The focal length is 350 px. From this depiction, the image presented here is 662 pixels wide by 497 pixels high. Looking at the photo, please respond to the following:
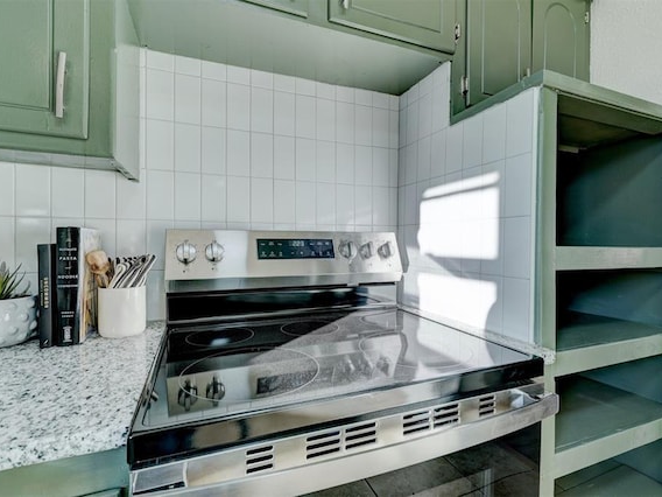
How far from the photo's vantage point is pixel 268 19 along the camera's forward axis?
1020mm

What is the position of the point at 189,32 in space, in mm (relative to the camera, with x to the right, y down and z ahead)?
(-441, -675, 1104)

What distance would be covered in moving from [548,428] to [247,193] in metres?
1.19

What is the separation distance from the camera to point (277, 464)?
576mm

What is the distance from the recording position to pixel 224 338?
3.38 feet

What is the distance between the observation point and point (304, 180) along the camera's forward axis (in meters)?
1.41

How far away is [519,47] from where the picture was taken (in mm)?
1294

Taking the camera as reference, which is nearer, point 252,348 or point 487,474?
point 487,474

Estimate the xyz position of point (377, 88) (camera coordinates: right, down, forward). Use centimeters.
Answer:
(20, -68, 149)

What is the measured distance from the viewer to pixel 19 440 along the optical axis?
19.3 inches

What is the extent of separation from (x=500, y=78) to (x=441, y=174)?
402 millimetres

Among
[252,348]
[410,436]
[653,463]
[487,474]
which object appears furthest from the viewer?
[653,463]

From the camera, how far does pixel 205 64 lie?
1.27 meters

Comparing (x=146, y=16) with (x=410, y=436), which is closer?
(x=410, y=436)

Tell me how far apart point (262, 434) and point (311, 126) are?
1.17 m

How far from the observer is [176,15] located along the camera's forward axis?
103cm

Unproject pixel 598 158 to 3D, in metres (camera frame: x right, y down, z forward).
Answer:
(1.09, -0.37, 1.40)

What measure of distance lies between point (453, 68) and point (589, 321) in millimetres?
1058

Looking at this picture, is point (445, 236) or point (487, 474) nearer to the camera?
point (487, 474)

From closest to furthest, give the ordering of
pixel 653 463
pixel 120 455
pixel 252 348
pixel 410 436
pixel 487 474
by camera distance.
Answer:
pixel 120 455
pixel 410 436
pixel 487 474
pixel 252 348
pixel 653 463

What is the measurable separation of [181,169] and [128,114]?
254mm

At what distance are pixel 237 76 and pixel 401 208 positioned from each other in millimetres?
837

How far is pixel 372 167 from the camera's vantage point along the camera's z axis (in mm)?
1535
